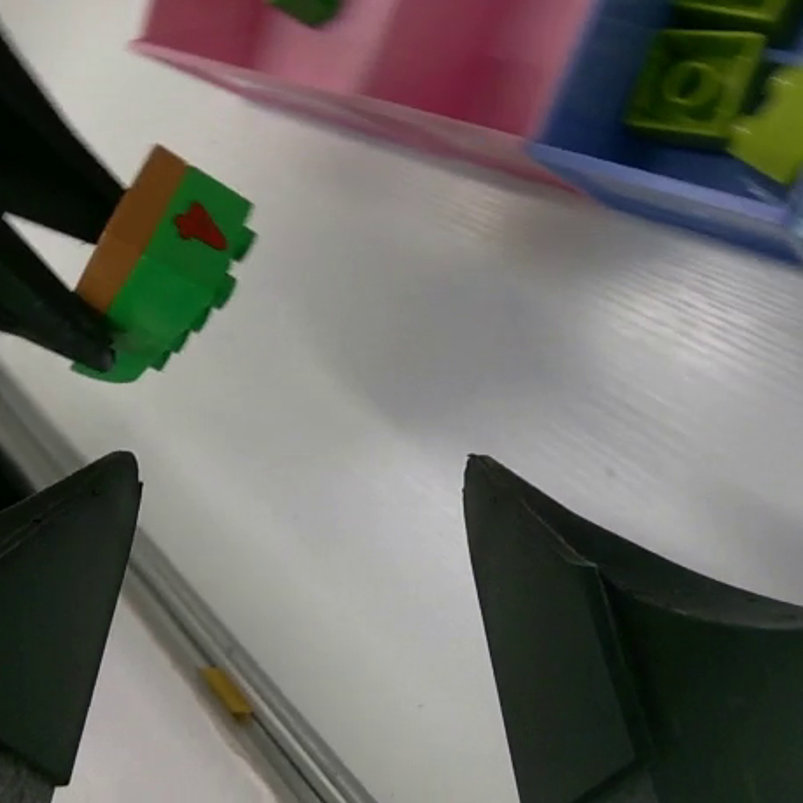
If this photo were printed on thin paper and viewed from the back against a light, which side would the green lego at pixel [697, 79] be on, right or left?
Left.
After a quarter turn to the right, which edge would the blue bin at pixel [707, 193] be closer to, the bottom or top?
Bottom.
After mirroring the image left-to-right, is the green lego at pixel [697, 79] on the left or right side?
Left.
